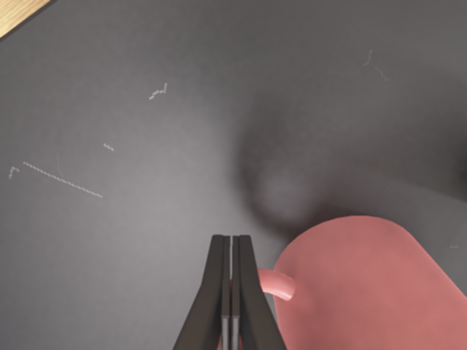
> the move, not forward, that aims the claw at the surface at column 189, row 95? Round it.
Left: 1 inch, up: 2 inches
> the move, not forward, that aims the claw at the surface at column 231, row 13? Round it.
Right: 0 inches, up: 3 inches
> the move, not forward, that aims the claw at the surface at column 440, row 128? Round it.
Right: 4 inches, up: 2 inches
